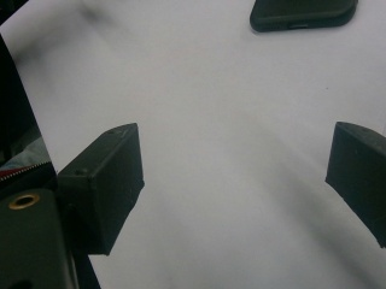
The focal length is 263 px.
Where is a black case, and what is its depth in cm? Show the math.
Location: (302, 13)
Endpoints: (250, 16), (352, 16)
Span in pixels = 352 - 250 = 102 px
Actual span ~ 7.5 cm
Depth = focal length * actual span / span in pixels = 263 * 7.5 / 102 = 19.3 cm
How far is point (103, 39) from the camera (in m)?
0.30
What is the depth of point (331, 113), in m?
0.16
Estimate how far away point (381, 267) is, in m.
0.11
